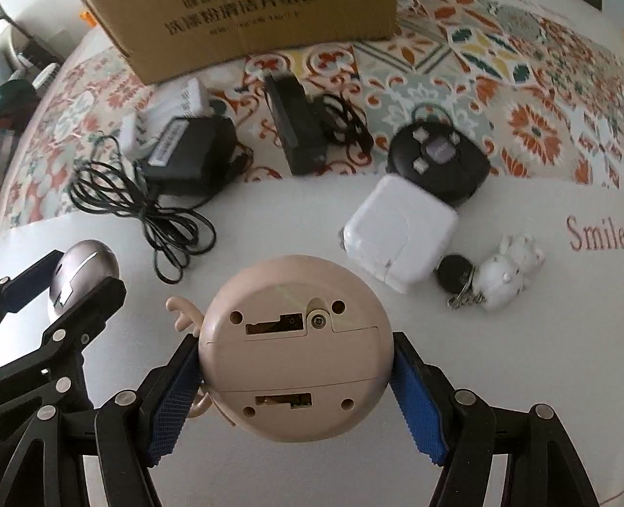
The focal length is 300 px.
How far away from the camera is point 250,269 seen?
0.322 feet

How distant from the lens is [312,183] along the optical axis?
0.17 meters

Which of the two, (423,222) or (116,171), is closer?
(423,222)

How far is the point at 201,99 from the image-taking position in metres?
0.18

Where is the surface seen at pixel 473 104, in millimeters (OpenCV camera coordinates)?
(122, -111, 180)

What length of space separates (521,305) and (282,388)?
13.9 cm

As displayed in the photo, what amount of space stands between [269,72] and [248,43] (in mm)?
31

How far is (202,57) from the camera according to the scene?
0.645 ft

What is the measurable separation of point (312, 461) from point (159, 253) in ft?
0.50

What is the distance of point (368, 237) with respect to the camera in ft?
0.43

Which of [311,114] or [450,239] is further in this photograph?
[311,114]

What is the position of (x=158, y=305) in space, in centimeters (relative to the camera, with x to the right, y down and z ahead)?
(-9.3, 3.2, 16.3)

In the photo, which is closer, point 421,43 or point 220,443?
point 220,443

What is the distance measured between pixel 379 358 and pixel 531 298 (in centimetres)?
11.5

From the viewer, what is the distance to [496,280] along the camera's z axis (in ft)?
0.40

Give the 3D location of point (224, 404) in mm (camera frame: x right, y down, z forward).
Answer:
(-30, 53, 92)

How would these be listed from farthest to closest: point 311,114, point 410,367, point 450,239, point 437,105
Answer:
point 437,105 > point 311,114 > point 450,239 > point 410,367

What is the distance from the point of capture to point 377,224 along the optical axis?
131 mm

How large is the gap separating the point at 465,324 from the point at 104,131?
0.33 metres

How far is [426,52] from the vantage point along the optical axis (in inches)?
7.88

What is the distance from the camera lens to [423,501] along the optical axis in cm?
11.4

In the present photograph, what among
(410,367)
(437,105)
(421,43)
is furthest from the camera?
(421,43)

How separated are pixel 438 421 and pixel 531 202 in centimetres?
16.1
